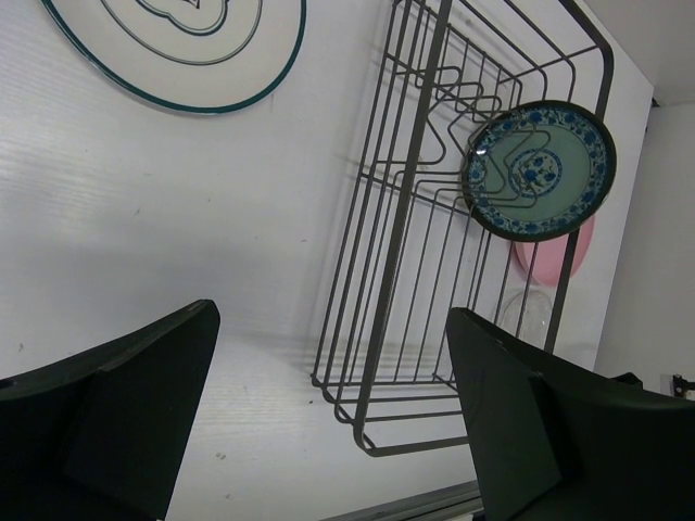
the surface at 645,168 distance from the white ringed plate @ 174,43 (centimeters): 90.1
the surface at 618,386 depth (centimeters): 7.8
the teal plate @ 539,172 z distance from camera (centimeters): 44.5
